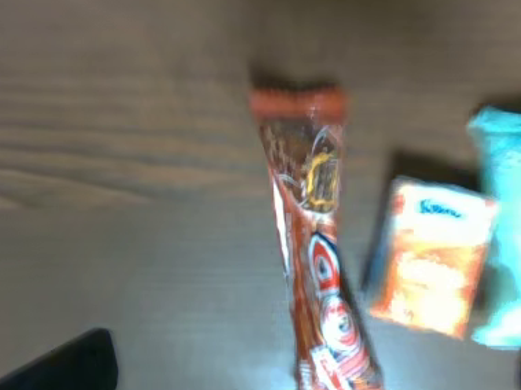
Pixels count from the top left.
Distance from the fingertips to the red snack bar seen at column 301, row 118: 15.5 centimetres.
